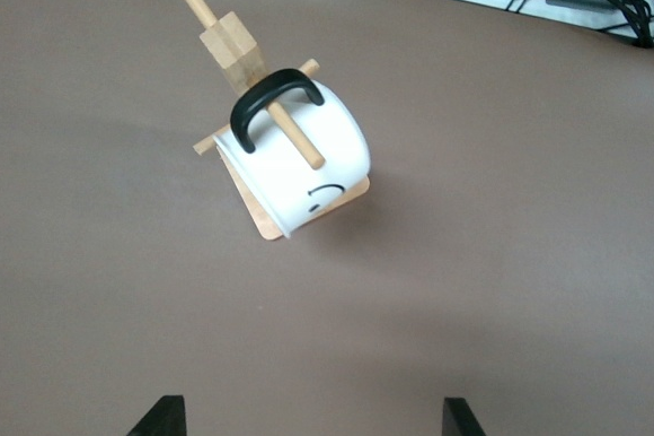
Would the mug make it through a 18 cm-wide passage? True or false?
True.

Estimate the camera's range to the black loop handle. Answer in centimetres.
26.8 cm.

Tell me the distance from the camera to the mug. Answer in centimetres.
30.7 cm.

